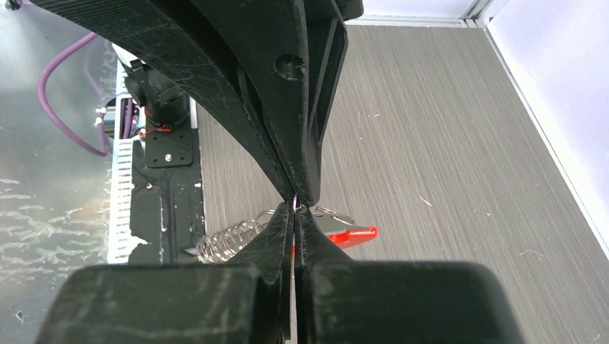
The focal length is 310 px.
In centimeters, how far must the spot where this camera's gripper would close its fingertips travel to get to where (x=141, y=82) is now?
33.7

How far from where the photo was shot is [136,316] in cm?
3.1

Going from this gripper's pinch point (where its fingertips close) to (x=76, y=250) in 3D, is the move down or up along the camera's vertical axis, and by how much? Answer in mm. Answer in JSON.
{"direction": "down", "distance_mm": 82}

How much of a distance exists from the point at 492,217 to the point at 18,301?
721 millimetres

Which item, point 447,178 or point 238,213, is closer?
point 238,213

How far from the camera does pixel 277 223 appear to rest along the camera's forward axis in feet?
0.38

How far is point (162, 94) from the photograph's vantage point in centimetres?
41.2

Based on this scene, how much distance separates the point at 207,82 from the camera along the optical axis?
0.299 ft

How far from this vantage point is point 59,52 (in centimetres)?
52.9

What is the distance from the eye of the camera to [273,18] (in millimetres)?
69

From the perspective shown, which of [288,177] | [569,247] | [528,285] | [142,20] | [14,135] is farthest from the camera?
[569,247]

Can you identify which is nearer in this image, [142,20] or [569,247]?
[142,20]

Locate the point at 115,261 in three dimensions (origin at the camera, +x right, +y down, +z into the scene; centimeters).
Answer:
(-25.1, 11.6, 41.6)

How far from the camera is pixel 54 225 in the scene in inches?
16.49

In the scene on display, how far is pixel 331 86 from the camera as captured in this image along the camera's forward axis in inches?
5.51

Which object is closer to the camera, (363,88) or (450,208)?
(450,208)

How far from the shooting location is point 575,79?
621 millimetres

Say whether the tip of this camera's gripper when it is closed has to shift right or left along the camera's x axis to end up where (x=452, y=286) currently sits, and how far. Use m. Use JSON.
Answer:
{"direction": "right", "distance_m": 0.020}

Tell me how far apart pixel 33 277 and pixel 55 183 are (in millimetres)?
129

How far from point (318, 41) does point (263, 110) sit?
0.04 m

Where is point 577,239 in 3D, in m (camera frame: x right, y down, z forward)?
(0.516, 0.118, 0.572)

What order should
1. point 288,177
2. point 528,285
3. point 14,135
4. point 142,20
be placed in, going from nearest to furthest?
1. point 142,20
2. point 288,177
3. point 14,135
4. point 528,285

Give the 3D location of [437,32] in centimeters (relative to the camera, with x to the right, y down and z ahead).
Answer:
(32.8, -34.5, 74.1)

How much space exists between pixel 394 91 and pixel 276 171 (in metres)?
0.58

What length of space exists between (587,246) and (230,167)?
664 mm

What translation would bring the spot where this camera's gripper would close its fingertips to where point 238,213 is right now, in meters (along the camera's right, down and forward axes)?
(-0.093, 0.039, 0.327)

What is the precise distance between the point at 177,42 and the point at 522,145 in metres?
0.75
